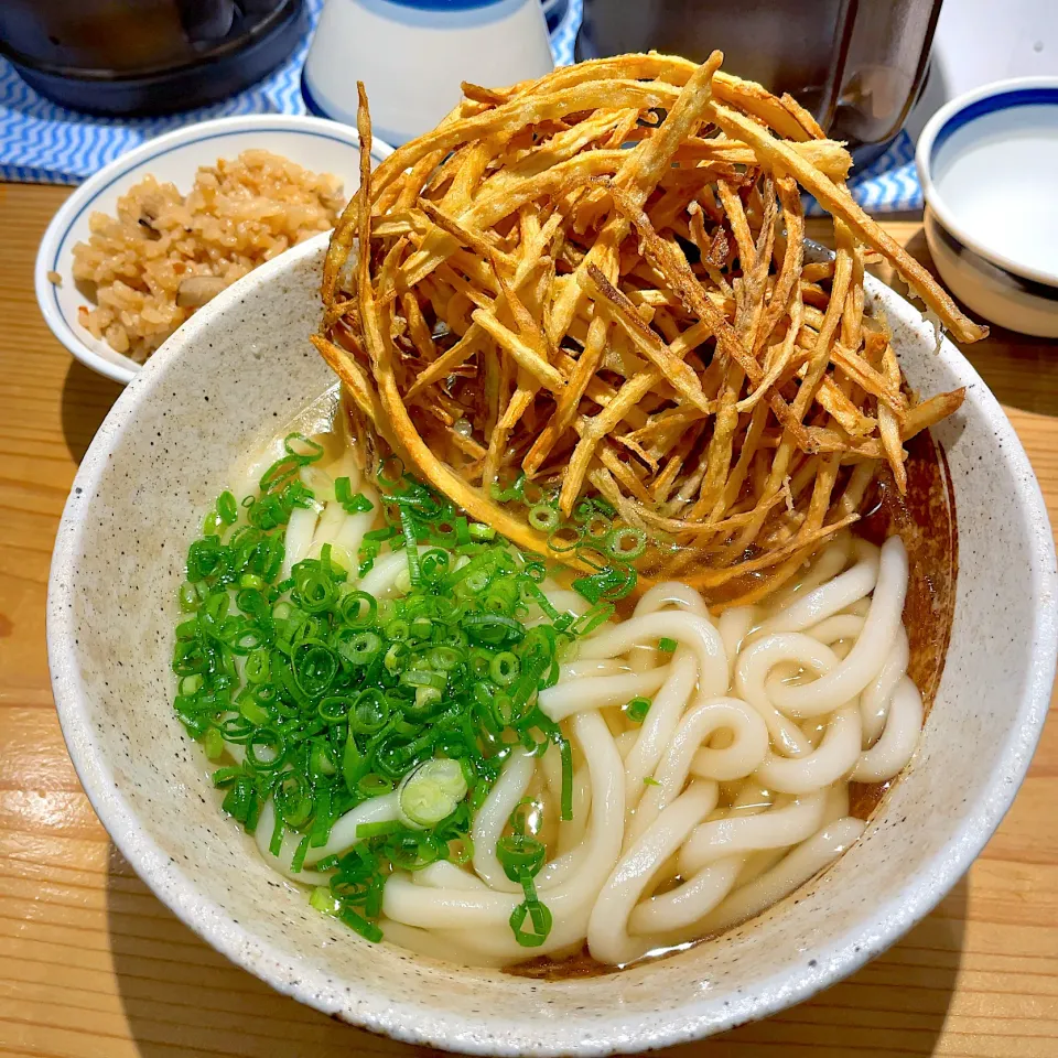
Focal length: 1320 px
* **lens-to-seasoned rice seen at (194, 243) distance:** 13.0 inches
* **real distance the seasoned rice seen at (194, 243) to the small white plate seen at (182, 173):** 1.5 inches
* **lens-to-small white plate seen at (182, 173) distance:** 14.1 inches
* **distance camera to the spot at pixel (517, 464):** 10.2 inches
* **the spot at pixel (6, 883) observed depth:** 10.4 inches
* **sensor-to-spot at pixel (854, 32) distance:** 12.8 inches
